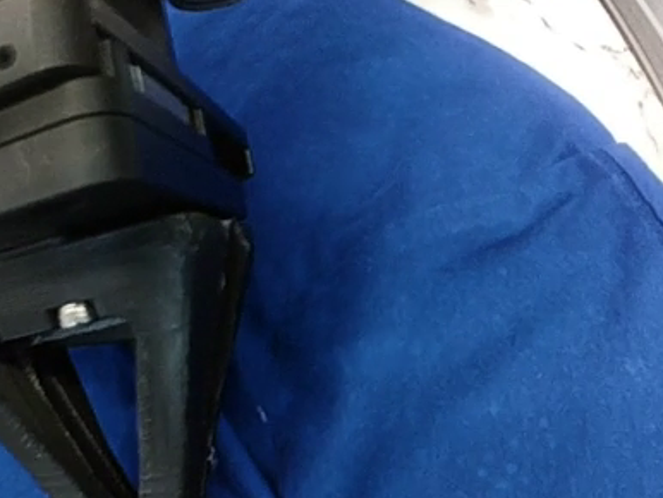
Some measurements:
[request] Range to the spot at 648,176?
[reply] 0.128m
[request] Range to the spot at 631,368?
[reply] 0.113m
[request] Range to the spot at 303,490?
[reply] 0.122m
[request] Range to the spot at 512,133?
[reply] 0.144m
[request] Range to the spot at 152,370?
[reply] 0.092m
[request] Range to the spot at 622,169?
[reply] 0.131m
